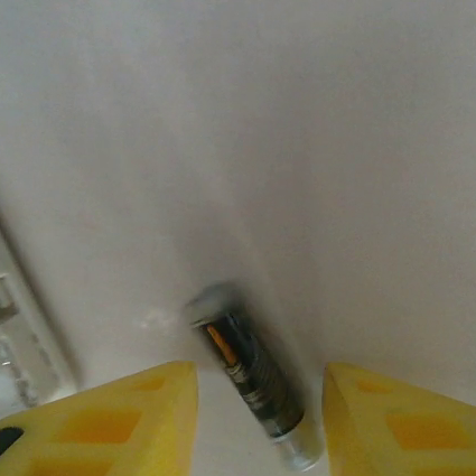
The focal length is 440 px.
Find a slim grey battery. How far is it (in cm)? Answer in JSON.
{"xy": [217, 313], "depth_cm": 9.1}
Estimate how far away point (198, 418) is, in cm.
10.5
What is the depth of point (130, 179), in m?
0.09
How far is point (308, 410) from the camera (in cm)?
9.8
